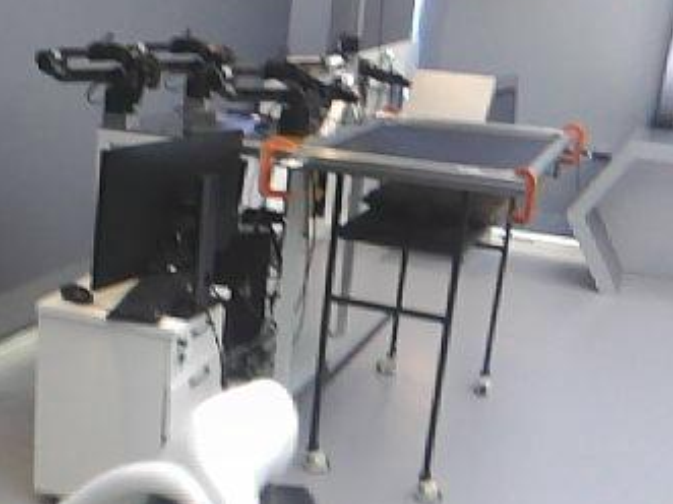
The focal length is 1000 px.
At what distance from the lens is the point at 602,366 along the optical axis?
423.7cm

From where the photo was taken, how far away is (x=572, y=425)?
3614 mm

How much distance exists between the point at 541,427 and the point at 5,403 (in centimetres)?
186.3

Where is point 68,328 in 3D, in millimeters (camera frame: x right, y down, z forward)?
(-694, 197, 2543)

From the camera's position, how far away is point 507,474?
320.8 centimetres

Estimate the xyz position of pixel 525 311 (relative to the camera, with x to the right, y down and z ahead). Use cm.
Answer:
(88.2, 28.6, 487.2)

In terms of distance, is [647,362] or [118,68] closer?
[118,68]

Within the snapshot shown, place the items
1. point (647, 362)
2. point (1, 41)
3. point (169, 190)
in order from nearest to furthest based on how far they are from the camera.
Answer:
point (169, 190) < point (1, 41) < point (647, 362)

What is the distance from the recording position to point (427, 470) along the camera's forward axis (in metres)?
3.084

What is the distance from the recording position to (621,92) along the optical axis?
5129mm

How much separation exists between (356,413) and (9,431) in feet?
3.940

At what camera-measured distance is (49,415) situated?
262.8 centimetres

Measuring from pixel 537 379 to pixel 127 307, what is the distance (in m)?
1.992

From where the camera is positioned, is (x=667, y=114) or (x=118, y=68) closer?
(x=118, y=68)

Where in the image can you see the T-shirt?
(245,431)

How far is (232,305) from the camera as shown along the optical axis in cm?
313.1

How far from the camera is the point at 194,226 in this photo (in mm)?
2629

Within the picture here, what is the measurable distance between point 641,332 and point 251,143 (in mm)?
2691
